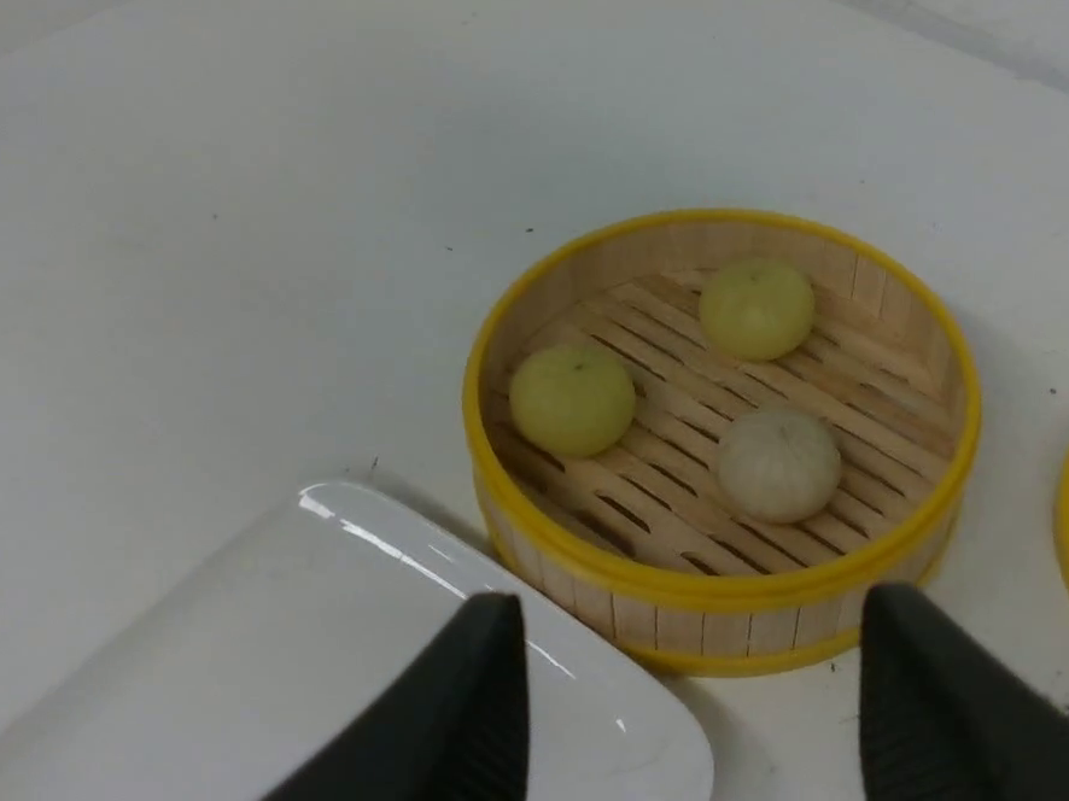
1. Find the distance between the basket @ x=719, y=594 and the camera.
About 40 centimetres
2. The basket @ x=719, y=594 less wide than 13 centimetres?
No
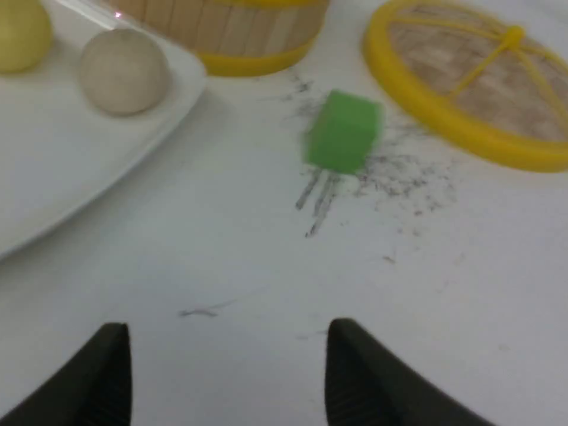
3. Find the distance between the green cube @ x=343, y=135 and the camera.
About 33 centimetres
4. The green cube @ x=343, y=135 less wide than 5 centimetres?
Yes
